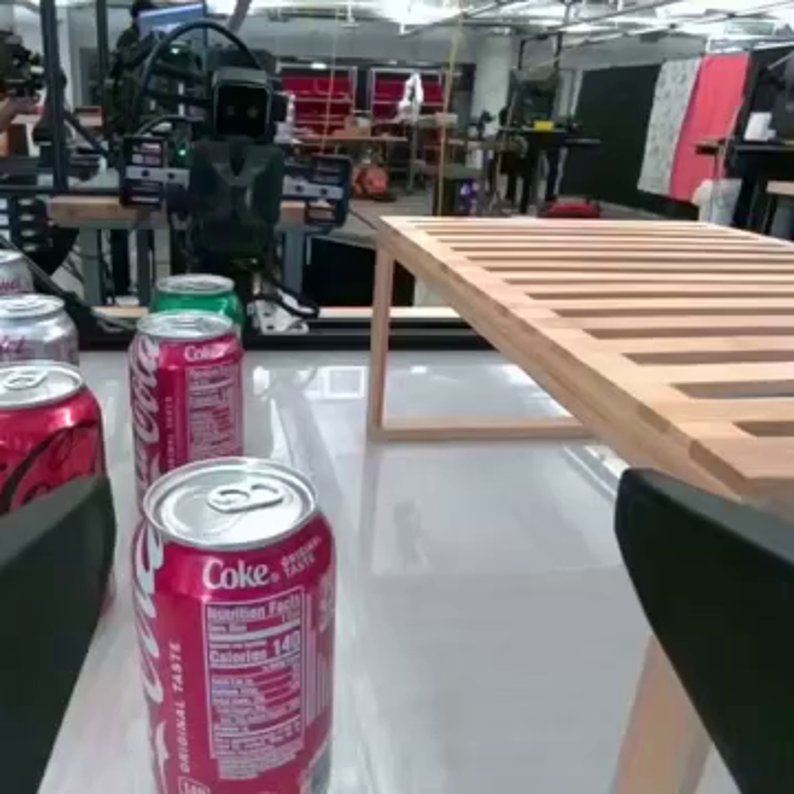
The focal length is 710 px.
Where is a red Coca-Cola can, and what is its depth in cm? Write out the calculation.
Location: (184, 351)
Edges: (133, 404), (241, 404)
Span in the image = 241 - 133 = 108 px
Real span ≈ 6.1 cm
Depth = focal length * real span / span in the image = 710 * 6.1 / 108 = 40.1 cm
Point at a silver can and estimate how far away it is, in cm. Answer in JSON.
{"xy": [23, 329], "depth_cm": 41.5}
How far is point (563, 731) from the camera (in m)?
0.296
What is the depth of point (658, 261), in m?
0.368
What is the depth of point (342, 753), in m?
0.284
